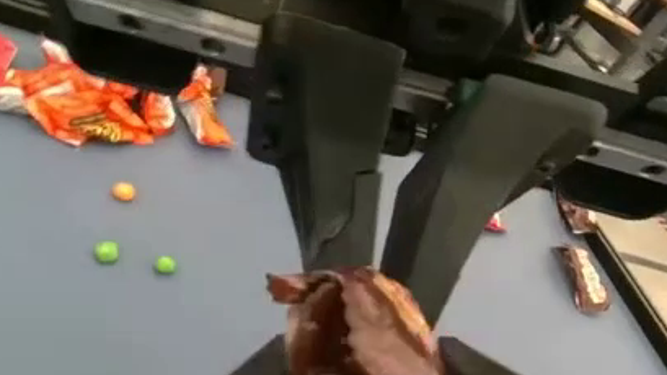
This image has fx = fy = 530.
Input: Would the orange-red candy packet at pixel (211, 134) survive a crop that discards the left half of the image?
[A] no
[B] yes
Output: A
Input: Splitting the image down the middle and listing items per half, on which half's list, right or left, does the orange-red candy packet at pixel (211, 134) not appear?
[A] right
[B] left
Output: A
